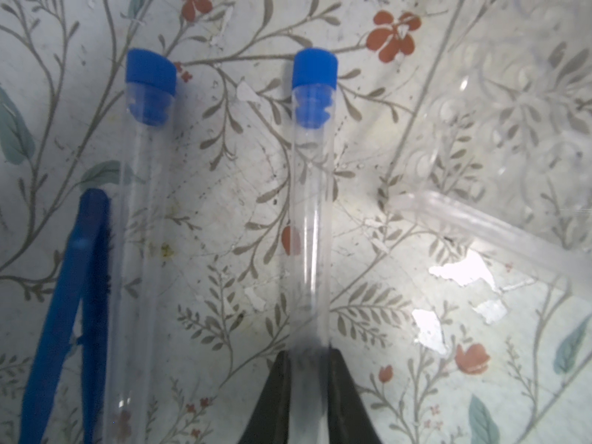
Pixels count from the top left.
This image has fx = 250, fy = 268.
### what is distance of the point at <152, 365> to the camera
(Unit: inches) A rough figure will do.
Roughly 4 in

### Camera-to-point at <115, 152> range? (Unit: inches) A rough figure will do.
Roughly 4 in

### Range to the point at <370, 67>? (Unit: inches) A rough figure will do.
Roughly 4 in

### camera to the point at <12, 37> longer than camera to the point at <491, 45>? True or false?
True

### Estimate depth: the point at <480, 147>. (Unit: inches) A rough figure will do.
Roughly 3 in

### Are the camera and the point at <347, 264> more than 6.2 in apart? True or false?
False

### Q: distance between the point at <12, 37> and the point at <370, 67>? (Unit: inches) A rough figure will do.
Roughly 6 in

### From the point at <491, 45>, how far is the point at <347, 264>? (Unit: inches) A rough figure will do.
Roughly 4 in

